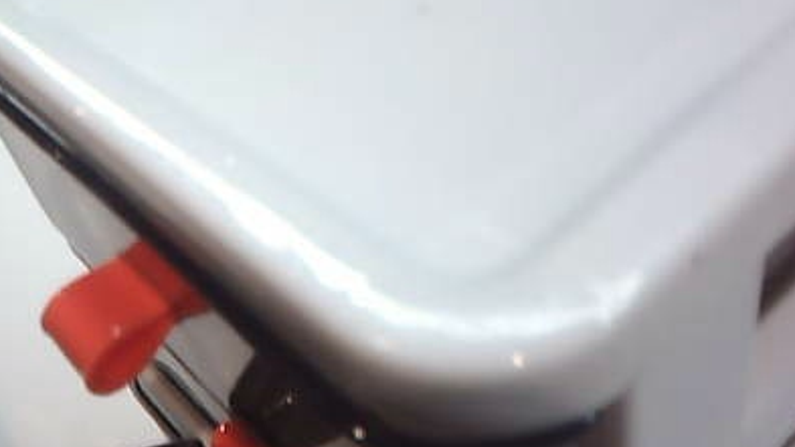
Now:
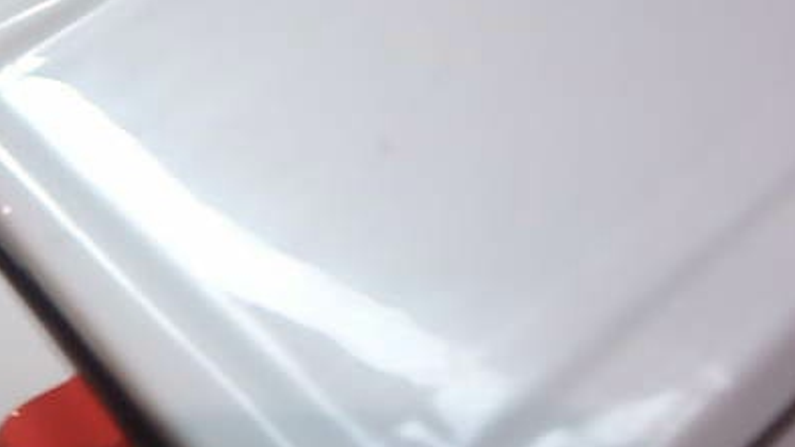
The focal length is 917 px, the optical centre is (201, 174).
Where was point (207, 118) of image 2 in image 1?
out of view
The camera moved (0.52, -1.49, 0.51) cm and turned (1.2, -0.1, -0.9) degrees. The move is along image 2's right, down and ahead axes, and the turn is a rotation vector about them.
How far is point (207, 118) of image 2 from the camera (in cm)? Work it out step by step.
Match in image 1: out of view, so can't triangulate
Depth ≈ 12.8 cm
